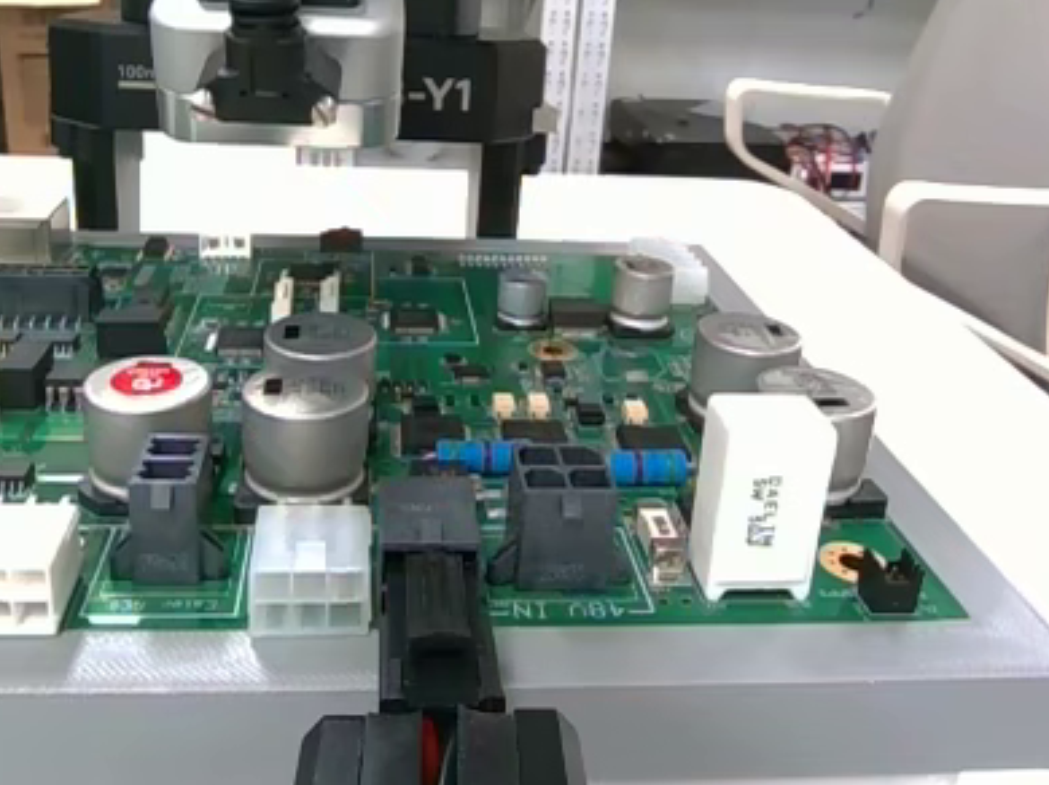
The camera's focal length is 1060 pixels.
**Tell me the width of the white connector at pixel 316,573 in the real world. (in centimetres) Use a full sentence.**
The white connector at pixel 316,573 measures 1.5 cm across.

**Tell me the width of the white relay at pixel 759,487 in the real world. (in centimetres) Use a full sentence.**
The white relay at pixel 759,487 measures 1.8 cm across.

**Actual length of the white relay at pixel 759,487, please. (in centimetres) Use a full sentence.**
Judging from the image, the white relay at pixel 759,487 is about 2.9 cm long.

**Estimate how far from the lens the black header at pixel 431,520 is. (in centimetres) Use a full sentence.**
From the lens, the black header at pixel 431,520 is about 14.1 cm away.

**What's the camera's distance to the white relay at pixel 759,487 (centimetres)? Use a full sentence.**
The depth of the white relay at pixel 759,487 is 14.5 cm.

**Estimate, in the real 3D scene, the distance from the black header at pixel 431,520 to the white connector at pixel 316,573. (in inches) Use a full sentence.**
A string stretched from the black header at pixel 431,520 to the white connector at pixel 316,573 would measure 0.7 in.

